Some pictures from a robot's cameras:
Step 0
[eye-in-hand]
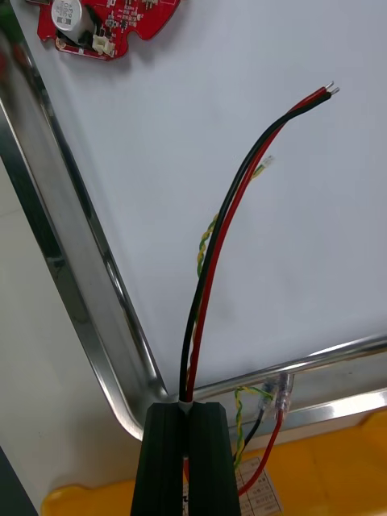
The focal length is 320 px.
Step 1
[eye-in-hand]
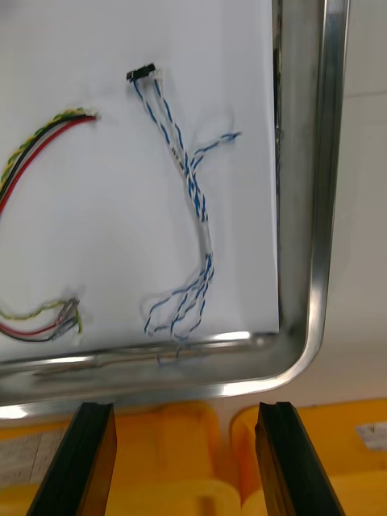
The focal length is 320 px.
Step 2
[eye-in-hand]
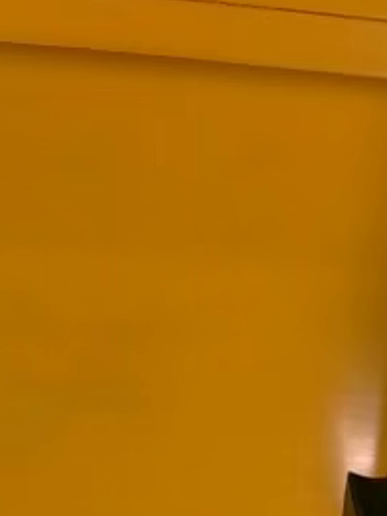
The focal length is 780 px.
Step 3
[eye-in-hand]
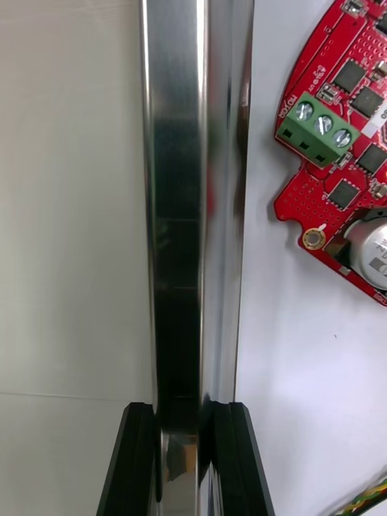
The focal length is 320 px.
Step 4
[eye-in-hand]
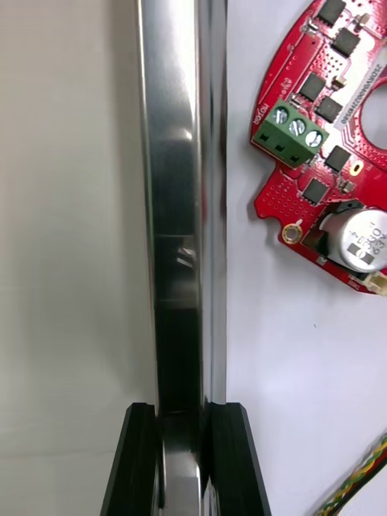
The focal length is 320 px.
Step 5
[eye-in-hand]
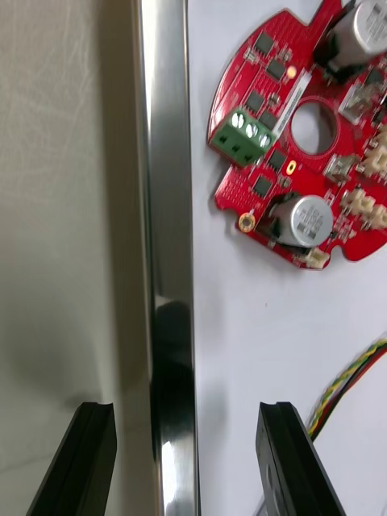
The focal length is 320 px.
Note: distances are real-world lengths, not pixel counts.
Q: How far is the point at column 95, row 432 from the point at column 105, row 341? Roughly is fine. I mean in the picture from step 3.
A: 5 centimetres
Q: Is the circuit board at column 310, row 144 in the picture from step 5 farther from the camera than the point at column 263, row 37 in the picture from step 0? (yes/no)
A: no
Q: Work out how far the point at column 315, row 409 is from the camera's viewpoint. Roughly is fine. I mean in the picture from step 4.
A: 16 centimetres
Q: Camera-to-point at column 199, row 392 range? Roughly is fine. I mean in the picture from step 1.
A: 20 centimetres
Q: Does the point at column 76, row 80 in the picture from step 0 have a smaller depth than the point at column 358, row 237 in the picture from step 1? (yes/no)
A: yes
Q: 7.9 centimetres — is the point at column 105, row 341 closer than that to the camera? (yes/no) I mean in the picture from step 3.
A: no
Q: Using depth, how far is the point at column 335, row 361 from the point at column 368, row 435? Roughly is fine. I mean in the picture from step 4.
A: 5 centimetres
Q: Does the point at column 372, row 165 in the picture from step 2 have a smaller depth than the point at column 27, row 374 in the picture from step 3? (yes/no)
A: no
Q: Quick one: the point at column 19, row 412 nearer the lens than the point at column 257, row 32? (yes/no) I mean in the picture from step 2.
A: no
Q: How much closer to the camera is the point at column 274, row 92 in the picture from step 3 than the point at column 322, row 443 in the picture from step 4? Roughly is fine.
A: 8 centimetres
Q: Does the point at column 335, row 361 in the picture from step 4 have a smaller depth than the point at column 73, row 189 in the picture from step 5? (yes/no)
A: no
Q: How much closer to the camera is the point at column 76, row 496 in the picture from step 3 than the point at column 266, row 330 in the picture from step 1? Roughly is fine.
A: 7 centimetres
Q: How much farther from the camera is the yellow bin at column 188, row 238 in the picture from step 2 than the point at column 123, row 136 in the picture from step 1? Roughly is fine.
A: 12 centimetres
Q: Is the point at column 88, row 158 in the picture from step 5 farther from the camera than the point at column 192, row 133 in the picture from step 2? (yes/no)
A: no
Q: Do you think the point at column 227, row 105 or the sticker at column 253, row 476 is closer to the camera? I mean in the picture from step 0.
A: the point at column 227, row 105
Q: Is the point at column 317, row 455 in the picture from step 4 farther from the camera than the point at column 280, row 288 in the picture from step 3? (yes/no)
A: yes
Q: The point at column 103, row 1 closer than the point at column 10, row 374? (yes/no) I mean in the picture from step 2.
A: yes
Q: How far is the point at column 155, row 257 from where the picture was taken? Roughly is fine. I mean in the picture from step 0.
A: 19 centimetres
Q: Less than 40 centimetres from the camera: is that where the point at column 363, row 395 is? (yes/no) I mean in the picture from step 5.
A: yes
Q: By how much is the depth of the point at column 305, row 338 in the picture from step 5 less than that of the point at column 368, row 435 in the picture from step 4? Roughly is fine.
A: 2 centimetres
